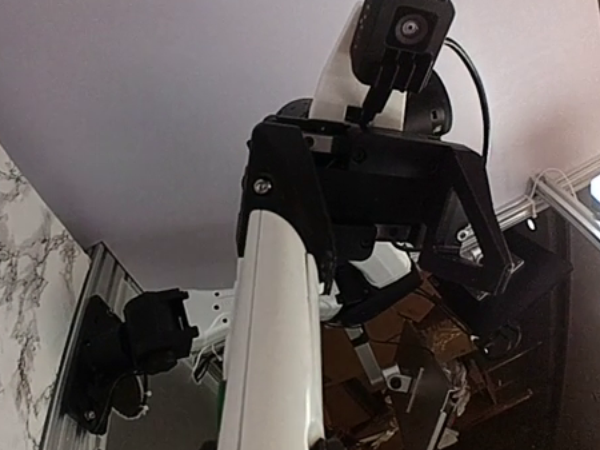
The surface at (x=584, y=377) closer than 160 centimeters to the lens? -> No
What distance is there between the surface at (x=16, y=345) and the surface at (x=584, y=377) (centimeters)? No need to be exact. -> About 445 centimeters
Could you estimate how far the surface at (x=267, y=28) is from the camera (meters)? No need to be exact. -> About 0.55 meters
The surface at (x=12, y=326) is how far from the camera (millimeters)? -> About 406 millimeters
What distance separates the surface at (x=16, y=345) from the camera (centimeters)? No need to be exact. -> About 40 centimeters
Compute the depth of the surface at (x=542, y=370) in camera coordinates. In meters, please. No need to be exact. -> About 4.01 meters
